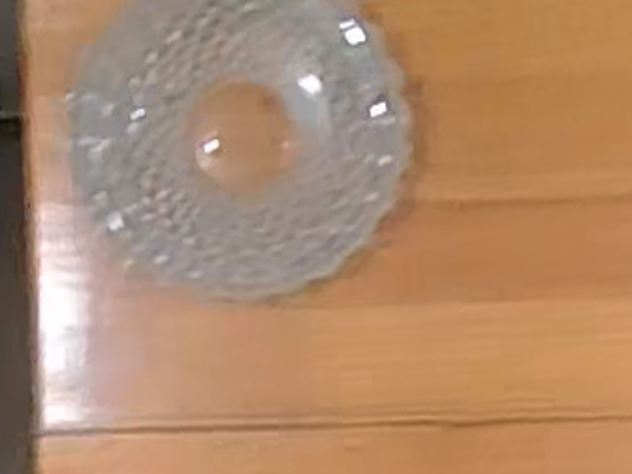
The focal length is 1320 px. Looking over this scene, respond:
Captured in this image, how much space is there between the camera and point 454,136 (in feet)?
1.725

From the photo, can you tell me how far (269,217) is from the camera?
0.506 meters

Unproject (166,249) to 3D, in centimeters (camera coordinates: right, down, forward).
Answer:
(-5.7, 0.5, 50.5)

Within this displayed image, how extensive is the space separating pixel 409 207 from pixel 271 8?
0.310 feet

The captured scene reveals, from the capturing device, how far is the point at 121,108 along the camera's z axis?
1.673ft

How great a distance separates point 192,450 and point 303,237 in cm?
9.3

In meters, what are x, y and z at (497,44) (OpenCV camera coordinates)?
(0.071, -0.075, 0.523)

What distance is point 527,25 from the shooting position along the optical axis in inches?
20.58

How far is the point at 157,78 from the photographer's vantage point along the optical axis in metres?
0.511

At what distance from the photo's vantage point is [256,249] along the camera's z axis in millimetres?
505

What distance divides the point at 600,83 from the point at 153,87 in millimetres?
176

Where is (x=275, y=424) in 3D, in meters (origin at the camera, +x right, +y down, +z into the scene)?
(-0.016, 0.072, 0.508)

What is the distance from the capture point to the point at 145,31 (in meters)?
0.510

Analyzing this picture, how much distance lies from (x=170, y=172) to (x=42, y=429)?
112mm

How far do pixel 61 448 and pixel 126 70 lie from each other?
0.489 feet

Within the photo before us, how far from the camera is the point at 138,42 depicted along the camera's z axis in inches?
20.07

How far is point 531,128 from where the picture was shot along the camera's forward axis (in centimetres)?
52.9

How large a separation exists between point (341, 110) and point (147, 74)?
0.076 meters
